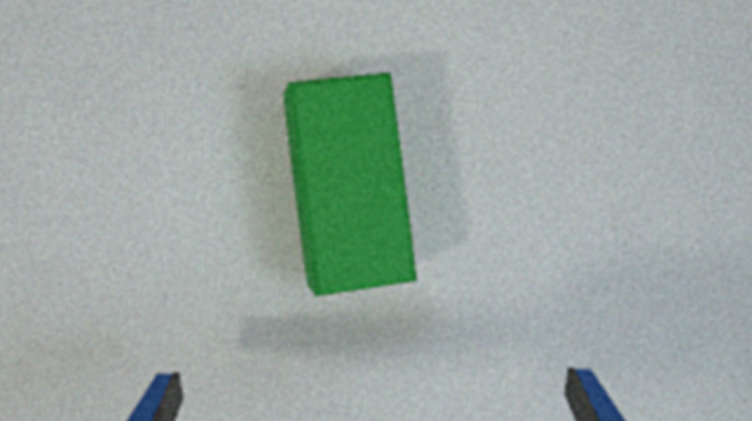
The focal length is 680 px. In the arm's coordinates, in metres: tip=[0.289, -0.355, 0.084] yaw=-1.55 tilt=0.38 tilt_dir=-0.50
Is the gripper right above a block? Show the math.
Block: pixel (350, 183)
Going straight down, the gripper lands at: (349, 355)
Error right in the picture ≈ -0.003 m
Error up in the picture ≈ 0.047 m
Picture right, in the arm's axes = (cos(yaw), sin(yaw)) = (cos(-1.55), sin(-1.55)) = (0.021, -1.000)
Picture up, in the arm's axes = (-sin(yaw), cos(yaw)) = (1.000, 0.021)
Move = error right × picture right + error up × picture up = -0.003 × (0.021, -1.000) + 0.047 × (1.000, 0.021) = (0.047, 0.004) m
Goal = tip + move = (0.289, -0.355) + (0.047, 0.004) = (0.336, -0.351) m
Distance to move = √(0.047² + 0.004²) = 0.047 m
Lined up (within 0.02 m)? 0.047 ≥ 0.02, so no
